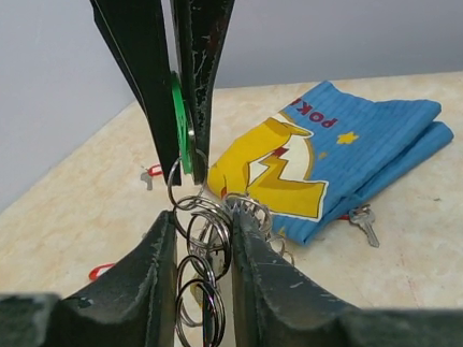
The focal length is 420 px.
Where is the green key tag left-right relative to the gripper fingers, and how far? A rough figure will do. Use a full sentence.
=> The arm's lateral step to align the jaws with the green key tag is 8mm left.
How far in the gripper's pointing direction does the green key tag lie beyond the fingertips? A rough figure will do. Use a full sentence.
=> Projected onto the approach axis, the distance from the fingertips to the green key tag comes to 17mm.
